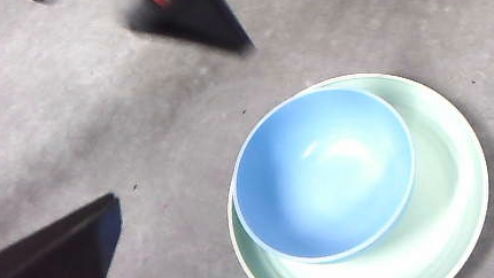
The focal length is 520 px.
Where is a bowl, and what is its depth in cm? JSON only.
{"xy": [323, 171], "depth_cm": 42.5}
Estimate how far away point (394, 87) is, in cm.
42.9
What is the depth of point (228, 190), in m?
0.446
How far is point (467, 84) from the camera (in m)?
0.433
